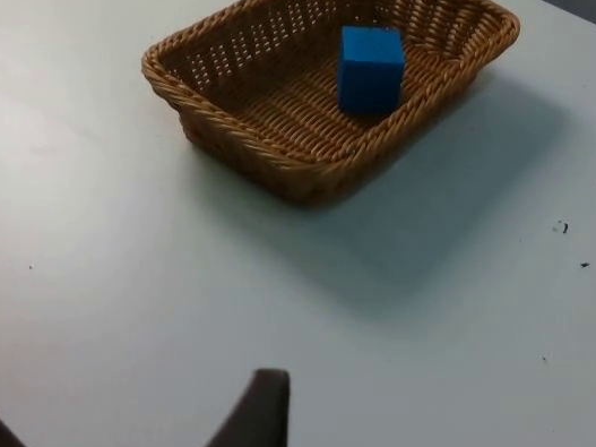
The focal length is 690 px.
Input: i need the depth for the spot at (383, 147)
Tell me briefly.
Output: The range from the camera to the spot at (383, 147) is 493 millimetres.
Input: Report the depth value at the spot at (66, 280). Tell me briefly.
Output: From where the picture was taken, the spot at (66, 280) is about 468 millimetres away.
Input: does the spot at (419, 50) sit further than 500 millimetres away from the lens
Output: yes
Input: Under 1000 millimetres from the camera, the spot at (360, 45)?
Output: yes
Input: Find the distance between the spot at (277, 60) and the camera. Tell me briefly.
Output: The spot at (277, 60) is at a depth of 629 millimetres.
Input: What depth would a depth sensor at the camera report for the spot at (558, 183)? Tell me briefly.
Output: From where the picture was taken, the spot at (558, 183) is about 564 millimetres away.
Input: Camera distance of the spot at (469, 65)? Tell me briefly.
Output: Seen from the camera, the spot at (469, 65) lies at a depth of 558 millimetres.
